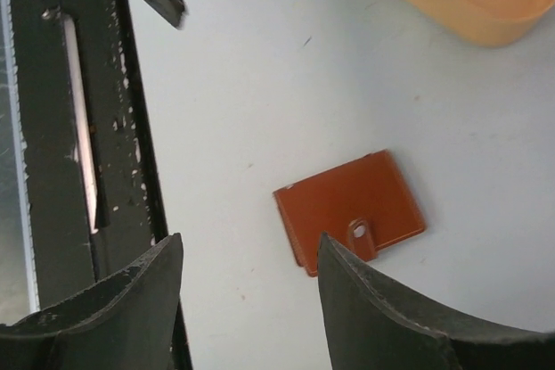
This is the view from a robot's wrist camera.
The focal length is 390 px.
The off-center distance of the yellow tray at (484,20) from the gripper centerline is 19.2 centimeters to the right.
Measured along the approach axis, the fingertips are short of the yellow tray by 23.1 centimeters.
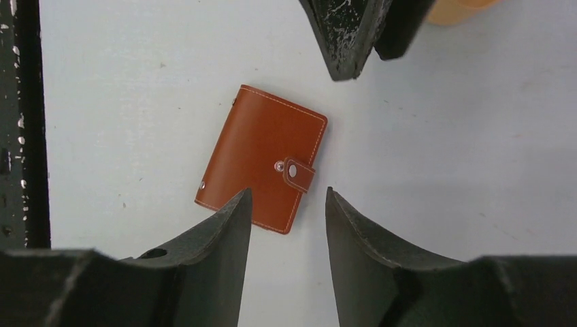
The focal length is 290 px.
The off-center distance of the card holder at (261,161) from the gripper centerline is 2.2 centimeters to the left.
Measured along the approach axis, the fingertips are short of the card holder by 6.9 centimeters.
